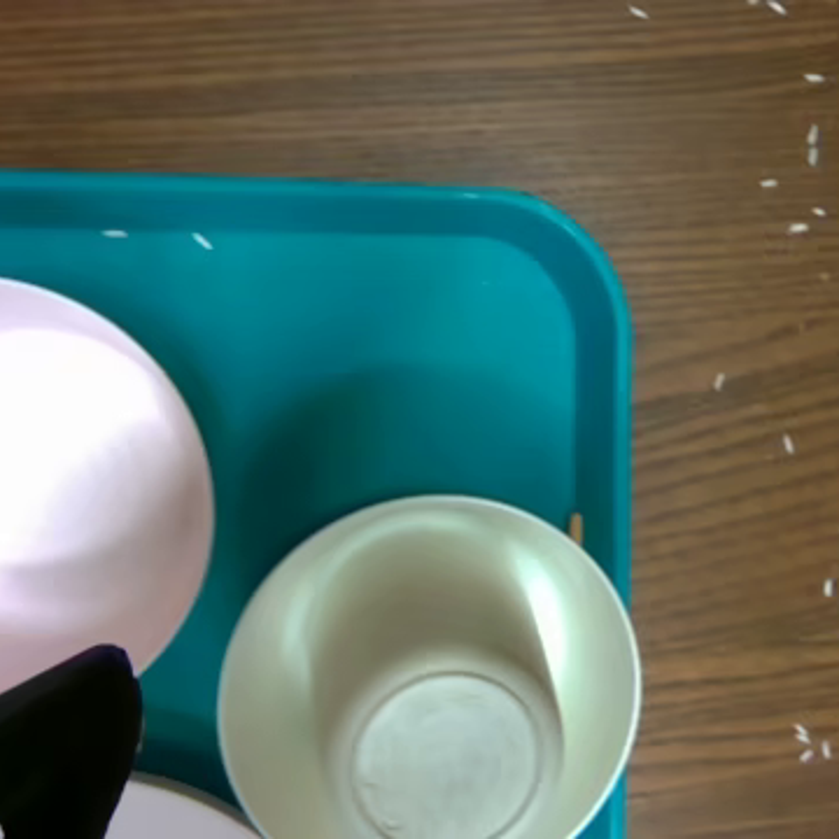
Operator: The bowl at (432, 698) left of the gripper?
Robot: yes
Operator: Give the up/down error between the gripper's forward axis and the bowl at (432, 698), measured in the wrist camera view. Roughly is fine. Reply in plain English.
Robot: A correction of 0.06 meters down.
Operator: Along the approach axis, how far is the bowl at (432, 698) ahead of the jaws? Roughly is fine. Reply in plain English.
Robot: Looks like 0.06 meters.
